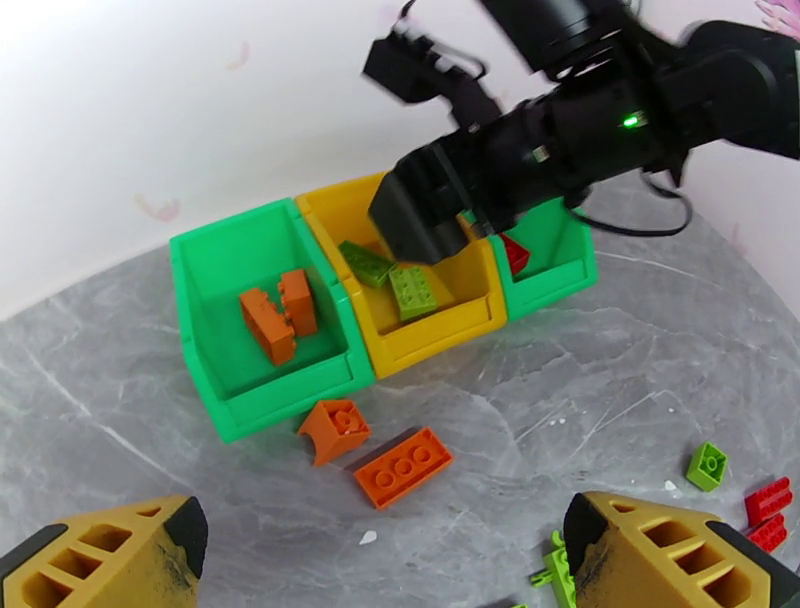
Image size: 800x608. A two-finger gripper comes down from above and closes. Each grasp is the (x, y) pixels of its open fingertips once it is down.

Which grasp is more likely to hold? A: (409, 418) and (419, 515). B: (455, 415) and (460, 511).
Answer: A

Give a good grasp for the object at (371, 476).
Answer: [[382, 444], [426, 500]]

